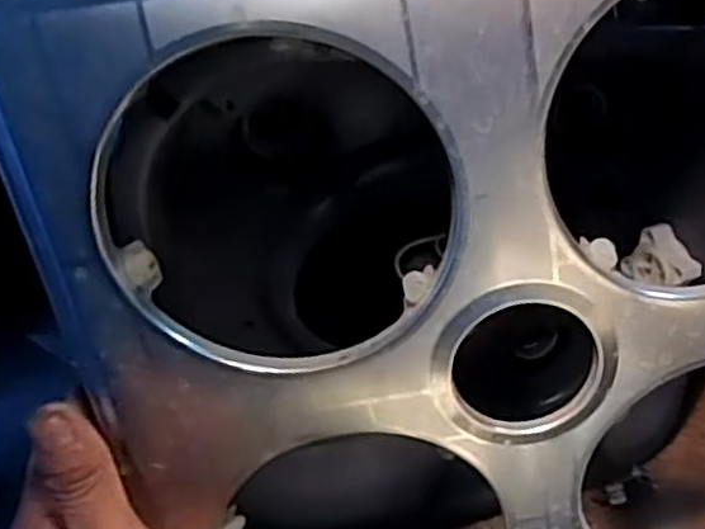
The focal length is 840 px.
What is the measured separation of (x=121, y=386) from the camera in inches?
14.31

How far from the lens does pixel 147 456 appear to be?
375 millimetres

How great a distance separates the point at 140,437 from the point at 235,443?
0.039 metres

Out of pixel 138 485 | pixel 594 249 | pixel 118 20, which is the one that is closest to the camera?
pixel 118 20

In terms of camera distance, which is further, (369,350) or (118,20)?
(369,350)

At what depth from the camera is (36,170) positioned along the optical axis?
328 millimetres

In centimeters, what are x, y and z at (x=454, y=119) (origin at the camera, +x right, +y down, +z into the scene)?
(3.9, -5.4, 30.9)

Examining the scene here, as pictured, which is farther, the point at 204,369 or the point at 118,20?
the point at 204,369

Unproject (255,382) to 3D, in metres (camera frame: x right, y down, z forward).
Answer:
(-0.039, 0.049, 0.361)

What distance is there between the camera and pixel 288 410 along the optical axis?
0.365 metres

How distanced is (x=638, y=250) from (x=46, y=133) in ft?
1.053

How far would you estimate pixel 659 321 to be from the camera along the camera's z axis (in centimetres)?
34.4

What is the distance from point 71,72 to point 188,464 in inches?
6.65

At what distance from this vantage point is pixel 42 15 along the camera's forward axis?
0.305 m

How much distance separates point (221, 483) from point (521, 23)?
0.237 meters

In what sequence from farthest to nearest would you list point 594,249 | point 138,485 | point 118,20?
point 138,485 → point 594,249 → point 118,20

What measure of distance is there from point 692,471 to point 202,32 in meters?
0.431

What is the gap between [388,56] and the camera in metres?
0.302

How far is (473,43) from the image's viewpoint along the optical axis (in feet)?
0.988

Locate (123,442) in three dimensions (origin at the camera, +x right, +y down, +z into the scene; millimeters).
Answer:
(-96, 77, 382)

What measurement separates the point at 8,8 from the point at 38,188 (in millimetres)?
63

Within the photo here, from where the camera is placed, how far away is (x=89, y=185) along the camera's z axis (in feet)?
1.087
